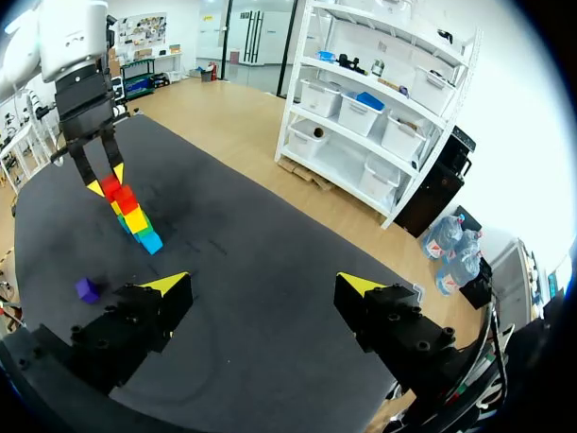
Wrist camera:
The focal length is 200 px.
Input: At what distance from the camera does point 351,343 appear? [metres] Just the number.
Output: 0.270
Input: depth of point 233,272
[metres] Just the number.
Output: 0.313
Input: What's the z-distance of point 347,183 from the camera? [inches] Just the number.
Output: 57.2
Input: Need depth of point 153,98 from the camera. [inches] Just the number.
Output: 87.5
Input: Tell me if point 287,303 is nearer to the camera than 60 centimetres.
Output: Yes.
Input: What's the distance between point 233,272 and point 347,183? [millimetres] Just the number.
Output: 1303
